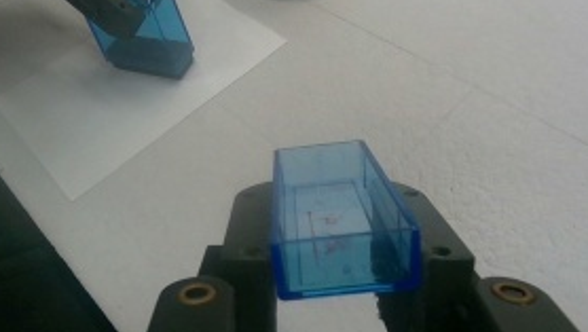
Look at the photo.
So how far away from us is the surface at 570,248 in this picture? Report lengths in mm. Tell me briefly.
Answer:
181 mm or so.
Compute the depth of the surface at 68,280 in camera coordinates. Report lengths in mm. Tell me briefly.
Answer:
Roughly 202 mm from the viewpoint.
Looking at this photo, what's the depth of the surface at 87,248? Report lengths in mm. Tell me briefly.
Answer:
Estimated at 207 mm.
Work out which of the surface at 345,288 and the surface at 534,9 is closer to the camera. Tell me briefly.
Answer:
The surface at 345,288, it seems.
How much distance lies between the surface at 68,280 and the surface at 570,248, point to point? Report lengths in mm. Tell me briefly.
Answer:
I get 213 mm.
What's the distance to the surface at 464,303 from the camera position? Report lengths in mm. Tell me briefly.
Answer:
The surface at 464,303 sits about 75 mm away.
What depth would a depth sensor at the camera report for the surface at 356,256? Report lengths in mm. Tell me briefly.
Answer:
Somewhere near 77 mm.
